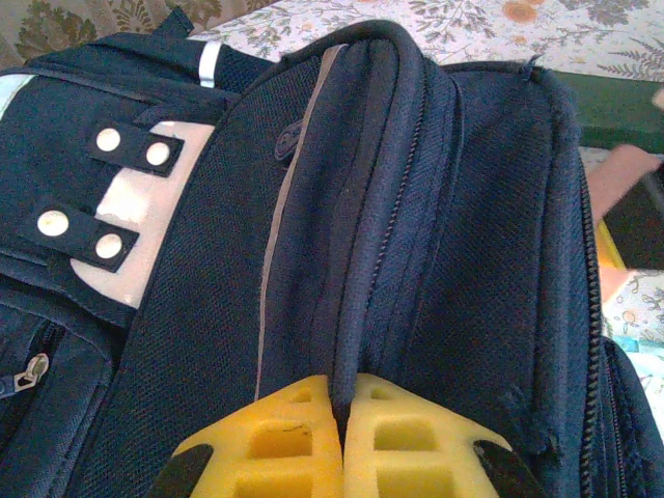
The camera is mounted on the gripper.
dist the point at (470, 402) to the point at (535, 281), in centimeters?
3.1 centimeters.
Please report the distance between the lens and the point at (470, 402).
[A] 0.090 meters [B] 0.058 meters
A
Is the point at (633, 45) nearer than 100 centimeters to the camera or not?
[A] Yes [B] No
A
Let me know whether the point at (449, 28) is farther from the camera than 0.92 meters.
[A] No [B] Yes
A
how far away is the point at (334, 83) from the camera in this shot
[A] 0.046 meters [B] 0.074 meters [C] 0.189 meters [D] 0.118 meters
D
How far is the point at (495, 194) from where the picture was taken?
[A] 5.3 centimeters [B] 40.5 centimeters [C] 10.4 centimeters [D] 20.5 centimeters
C
